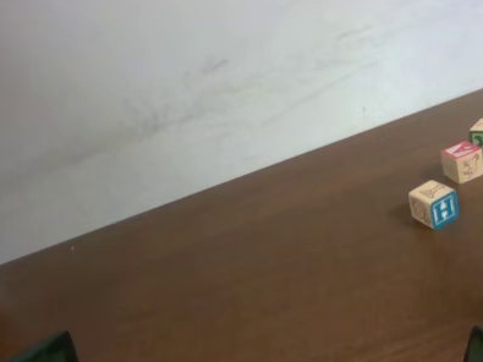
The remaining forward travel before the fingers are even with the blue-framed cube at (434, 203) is 25.4 centimetres.
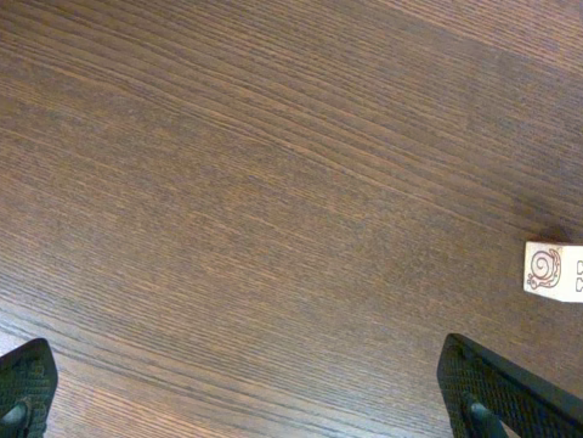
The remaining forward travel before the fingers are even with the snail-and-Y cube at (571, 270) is 10.6 centimetres.
